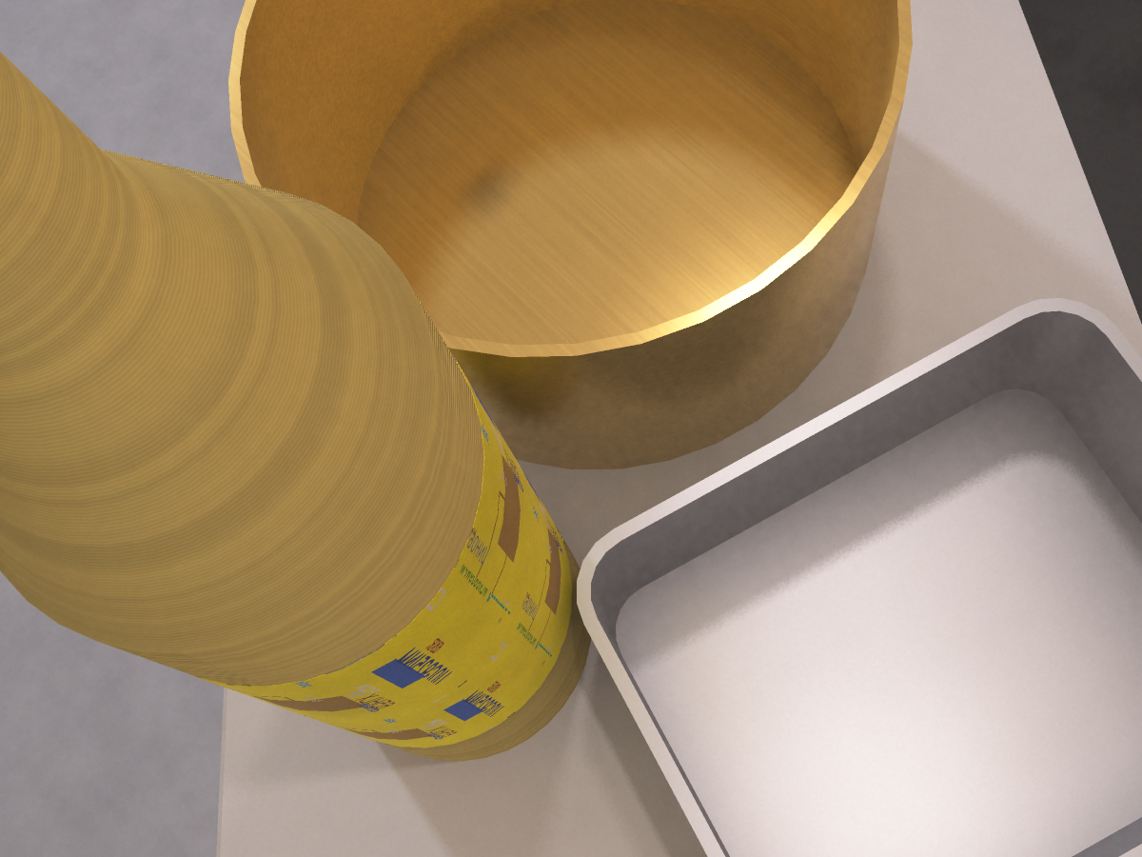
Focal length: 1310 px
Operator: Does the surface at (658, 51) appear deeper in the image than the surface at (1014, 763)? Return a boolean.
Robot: true
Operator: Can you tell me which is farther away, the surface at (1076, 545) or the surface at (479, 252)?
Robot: surface at (479, 252)
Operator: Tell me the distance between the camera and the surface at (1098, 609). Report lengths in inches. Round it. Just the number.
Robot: 14
